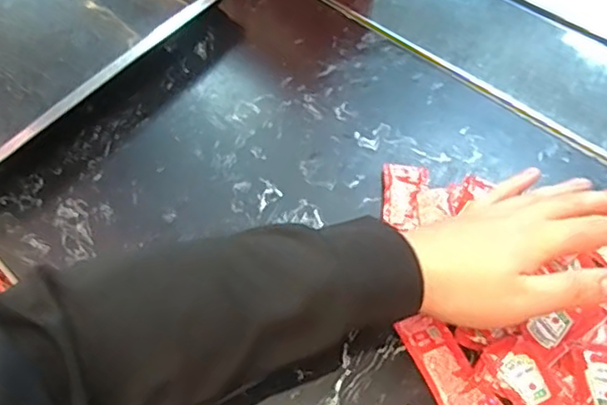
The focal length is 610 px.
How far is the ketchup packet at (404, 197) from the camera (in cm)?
54.6
